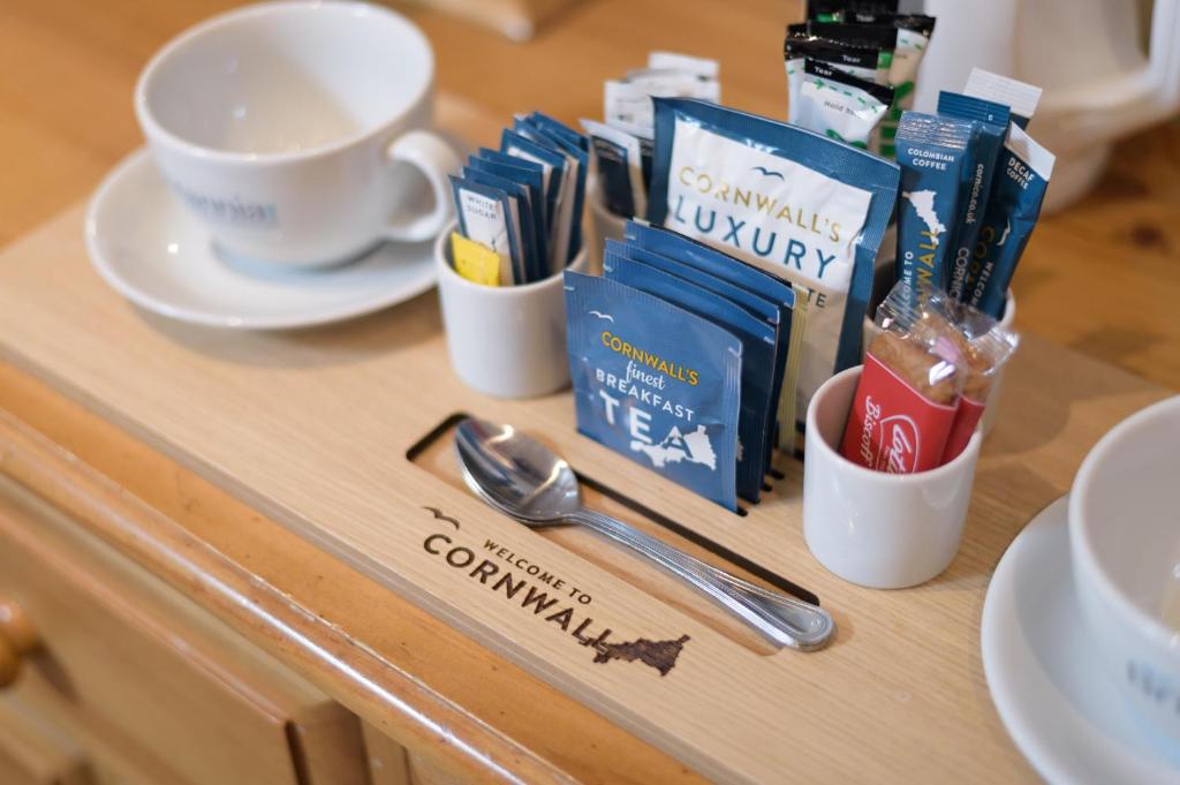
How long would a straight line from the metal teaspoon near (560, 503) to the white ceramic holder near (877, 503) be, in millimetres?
Roughly 106 millimetres in a straight line.

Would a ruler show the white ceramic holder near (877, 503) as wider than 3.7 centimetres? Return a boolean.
True

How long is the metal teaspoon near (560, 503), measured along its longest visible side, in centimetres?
It's about 13.4 centimetres long.

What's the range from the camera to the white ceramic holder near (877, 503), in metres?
Around 0.531 metres.

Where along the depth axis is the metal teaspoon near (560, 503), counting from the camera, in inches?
23.0 inches or so.

